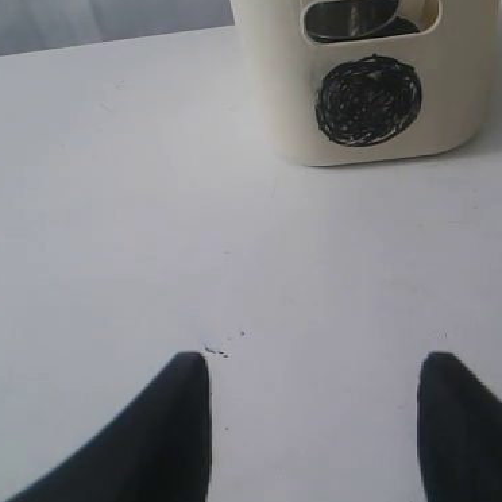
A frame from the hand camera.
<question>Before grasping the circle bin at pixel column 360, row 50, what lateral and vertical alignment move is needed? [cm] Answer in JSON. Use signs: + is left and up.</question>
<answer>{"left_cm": -3.0, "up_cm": 3.0}</answer>
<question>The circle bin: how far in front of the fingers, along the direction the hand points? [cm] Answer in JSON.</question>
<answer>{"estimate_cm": 29.5}</answer>
